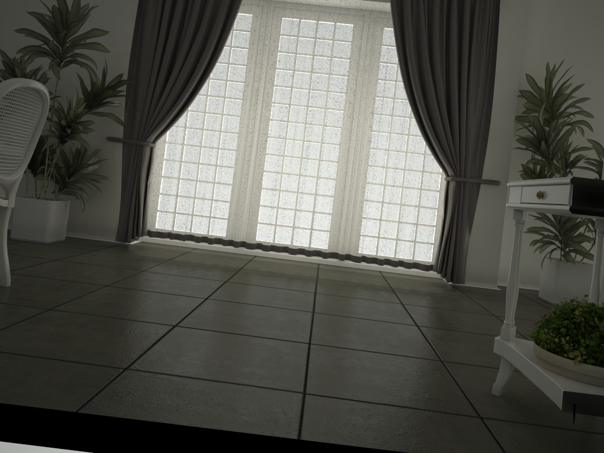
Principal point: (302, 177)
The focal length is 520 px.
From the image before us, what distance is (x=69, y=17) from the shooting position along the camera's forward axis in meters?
4.20

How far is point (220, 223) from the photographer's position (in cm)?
482

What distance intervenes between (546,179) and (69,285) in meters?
2.49

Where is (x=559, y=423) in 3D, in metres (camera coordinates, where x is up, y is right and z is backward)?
(-0.82, 0.86, -1.74)

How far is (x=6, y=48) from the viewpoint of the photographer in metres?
4.98

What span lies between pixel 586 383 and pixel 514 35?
392 cm

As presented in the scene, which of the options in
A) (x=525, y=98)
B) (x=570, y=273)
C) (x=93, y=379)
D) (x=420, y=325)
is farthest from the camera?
(x=525, y=98)

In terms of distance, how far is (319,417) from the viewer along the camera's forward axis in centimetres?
157

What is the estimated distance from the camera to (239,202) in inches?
189

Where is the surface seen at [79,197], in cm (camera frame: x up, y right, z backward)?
(-18, -197, -461)

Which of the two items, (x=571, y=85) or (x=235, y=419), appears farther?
(x=571, y=85)

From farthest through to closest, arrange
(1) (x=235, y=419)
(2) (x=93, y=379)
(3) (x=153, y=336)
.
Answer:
(3) (x=153, y=336)
(2) (x=93, y=379)
(1) (x=235, y=419)

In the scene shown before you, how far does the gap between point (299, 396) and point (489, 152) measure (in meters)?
3.60

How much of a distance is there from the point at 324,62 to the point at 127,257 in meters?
2.42

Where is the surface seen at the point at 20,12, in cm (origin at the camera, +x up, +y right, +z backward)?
(158, -270, -499)

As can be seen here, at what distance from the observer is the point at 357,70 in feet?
15.7

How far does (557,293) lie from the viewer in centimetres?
420

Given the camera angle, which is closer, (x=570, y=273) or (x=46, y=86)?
(x=570, y=273)

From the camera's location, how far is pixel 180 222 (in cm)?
479

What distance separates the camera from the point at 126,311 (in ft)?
8.21

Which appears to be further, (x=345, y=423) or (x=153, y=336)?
(x=153, y=336)

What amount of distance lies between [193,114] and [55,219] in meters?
1.49

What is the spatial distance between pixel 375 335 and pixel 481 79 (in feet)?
9.14
